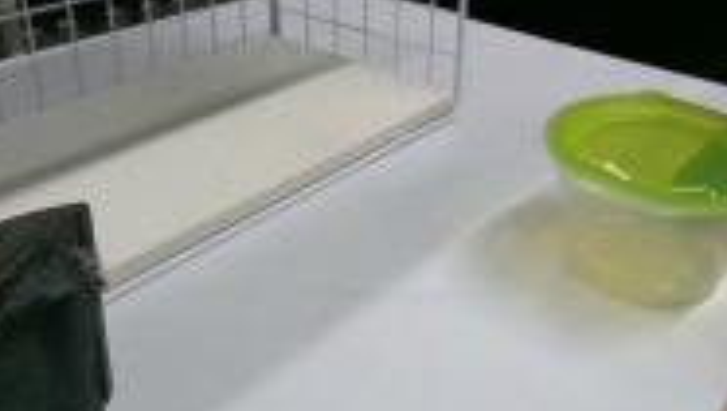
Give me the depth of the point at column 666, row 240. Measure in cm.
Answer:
34.9
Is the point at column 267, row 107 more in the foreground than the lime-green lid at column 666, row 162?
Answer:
no
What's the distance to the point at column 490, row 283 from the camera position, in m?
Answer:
0.371
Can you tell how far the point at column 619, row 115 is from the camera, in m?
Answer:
0.390
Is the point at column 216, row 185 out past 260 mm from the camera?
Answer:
yes
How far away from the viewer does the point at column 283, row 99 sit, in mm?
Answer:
504
